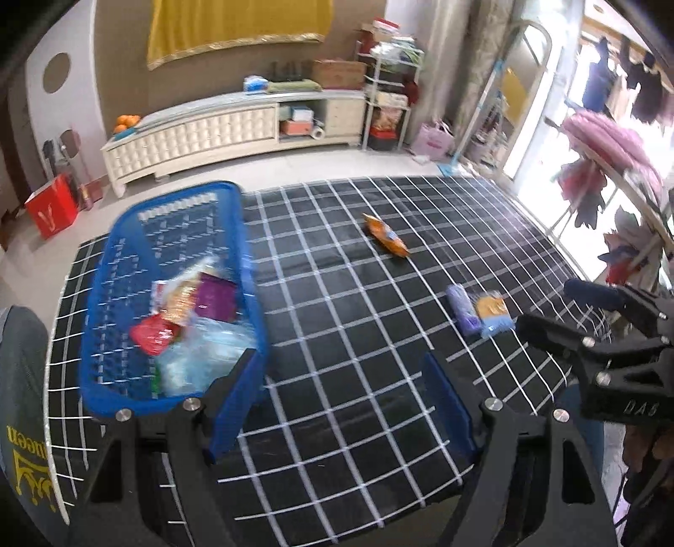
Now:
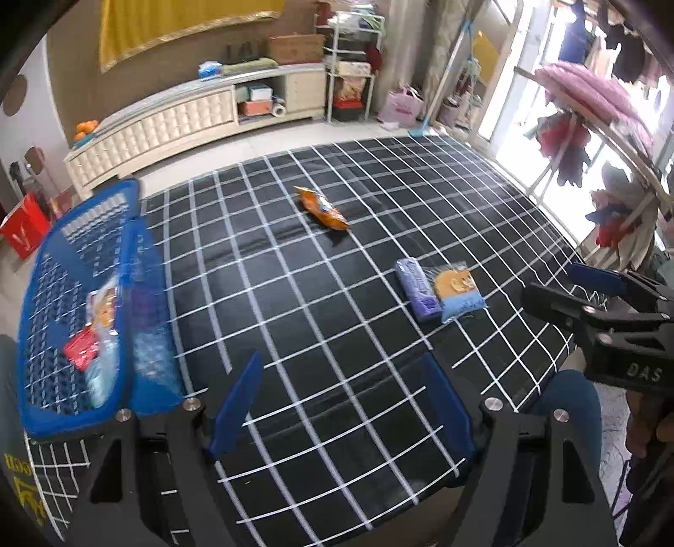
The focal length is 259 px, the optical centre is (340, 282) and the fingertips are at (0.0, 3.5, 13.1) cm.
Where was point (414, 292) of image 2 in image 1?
[462, 311]
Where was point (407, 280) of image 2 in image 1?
[456, 302]
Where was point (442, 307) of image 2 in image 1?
[483, 325]
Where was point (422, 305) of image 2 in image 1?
[468, 322]
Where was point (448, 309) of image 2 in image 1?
[487, 327]
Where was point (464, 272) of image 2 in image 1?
[499, 299]
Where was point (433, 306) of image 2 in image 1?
[476, 323]
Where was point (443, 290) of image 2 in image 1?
[483, 312]
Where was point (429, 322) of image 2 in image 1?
[472, 336]
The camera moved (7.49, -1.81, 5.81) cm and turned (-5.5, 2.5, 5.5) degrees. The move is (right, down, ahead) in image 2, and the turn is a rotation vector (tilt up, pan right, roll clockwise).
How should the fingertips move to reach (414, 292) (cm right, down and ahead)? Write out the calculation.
Match in image 1: (462, 311)
Lens distortion: too large to triangulate
Depth ≈ 28.8 cm
Right of the camera ≈ 8.4 cm
Down from the camera ≈ 1.1 cm
From the fingertips = (right, down, depth) - fingertips = (8.4, 1.1, 28.8) - (0.0, 3.5, 13.1) = (8.4, -2.4, 15.7) cm
Between the fingers? no
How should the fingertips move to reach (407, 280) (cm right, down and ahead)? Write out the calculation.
Match in image 1: (456, 302)
Lens distortion: too large to triangulate
Depth ≈ 29.7 cm
Right of the camera = (x - centre x) · depth / focal length = (407 - 340) · 29.7 / 259 = 7.7 cm
Down from the camera = (y - centre y) · depth / focal length = (280 - 282) · 29.7 / 259 = -0.2 cm
From the fingertips = (right, down, depth) - fingertips = (7.7, -0.2, 29.7) - (0.0, 3.5, 13.1) = (7.7, -3.7, 16.6) cm
Between the fingers? no
